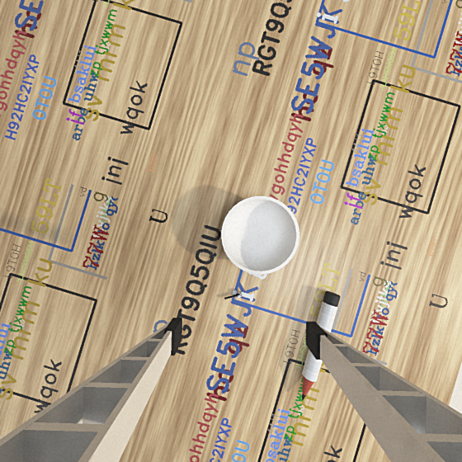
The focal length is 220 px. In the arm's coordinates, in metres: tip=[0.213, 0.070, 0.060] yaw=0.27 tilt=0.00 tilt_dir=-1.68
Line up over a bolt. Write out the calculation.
Bolt: at (234, 295)
Where the gripper would land: (238, 287)
Error right in the image ≈ -0.005 m
Error up in the image ≈ -0.007 m
Image right, in the arm's axes = (cos(yaw), sin(yaw)) = (cos(0.27), sin(0.27)) = (0.964, 0.267)
Image up, in the arm's axes = (-sin(yaw), cos(yaw)) = (-0.267, 0.964)
Move = error right × image right + error up × image up = -0.005 × (0.964, 0.267) + (-0.007) × (-0.267, 0.964) = (-0.003, -0.008) m
Goal = tip + move = (0.213, 0.070) + (-0.003, -0.008) = (0.210, 0.062) m
Distance to move = √((-0.003)² + (-0.008)²) = 0.009 m
Lined up before moving (within 0.02 m)? 0.009 < 0.02, so yes
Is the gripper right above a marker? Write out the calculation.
Marker: at (327, 323)
Where the gripper would land: (238, 287)
Error right in the image ≈ 0.097 m
Error up in the image ≈ -0.033 m
Image right, in the arm's axes = (cos(yaw), sin(yaw)) = (cos(0.27), sin(0.27)) = (0.964, 0.267)
Image up, in the arm's axes = (-sin(yaw), cos(yaw)) = (-0.267, 0.964)
Move = error right × image right + error up × image up = 0.097 × (0.964, 0.267) + (-0.033) × (-0.267, 0.964) = (0.102, -0.006) m
Goal = tip + move = (0.213, 0.070) + (0.102, -0.006) = (0.315, 0.064) m
Distance to move = √(0.102² + (-0.006)²) = 0.102 m
Lined up (within 0.02 m)? 0.102 ≥ 0.02, so no
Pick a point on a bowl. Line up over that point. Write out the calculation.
Bowl: at (260, 235)
Where the gripper would land: (238, 287)
Error right in the image ≈ 0.023 m
Error up in the image ≈ 0.062 m
Image right, in the arm's axes = (cos(yaw), sin(yaw)) = (cos(0.27), sin(0.27)) = (0.964, 0.267)
Image up, in the arm's axes = (-sin(yaw), cos(yaw)) = (-0.267, 0.964)
Move = error right × image right + error up × image up = 0.023 × (0.964, 0.267) + 0.062 × (-0.267, 0.964) = (0.006, 0.066) m
Goal = tip + move = (0.213, 0.070) + (0.006, 0.066) = (0.219, 0.136) m
Distance to move = √(0.006² + 0.066²) = 0.066 m
Lined up before moving (within 0.02 m)? 0.066 ≥ 0.02, so no
